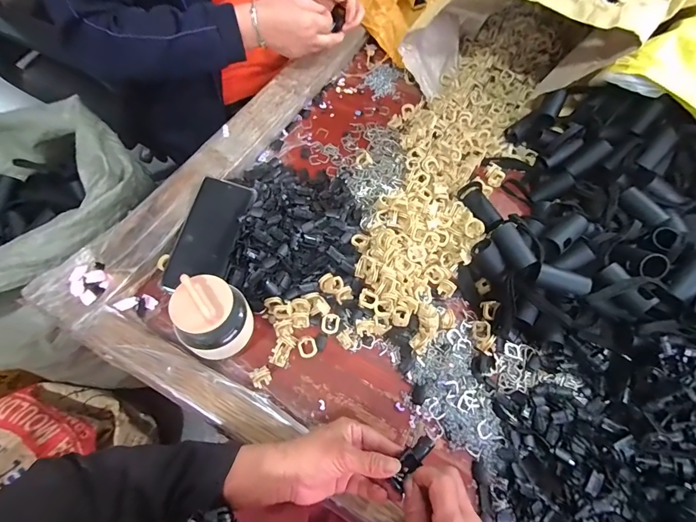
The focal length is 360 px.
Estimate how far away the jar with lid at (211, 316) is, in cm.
38.3
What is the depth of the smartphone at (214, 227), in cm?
47.5
